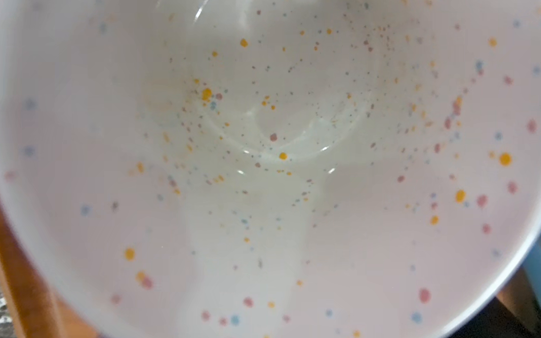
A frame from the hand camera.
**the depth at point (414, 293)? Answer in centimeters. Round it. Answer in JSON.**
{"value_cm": 7}

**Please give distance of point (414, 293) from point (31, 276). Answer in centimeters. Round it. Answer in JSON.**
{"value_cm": 17}

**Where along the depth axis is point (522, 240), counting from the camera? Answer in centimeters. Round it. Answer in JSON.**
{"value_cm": 6}

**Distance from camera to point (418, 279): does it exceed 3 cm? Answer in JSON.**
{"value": true}

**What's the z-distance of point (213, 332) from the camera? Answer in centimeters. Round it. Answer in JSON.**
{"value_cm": 7}

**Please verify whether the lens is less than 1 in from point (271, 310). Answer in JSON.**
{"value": false}

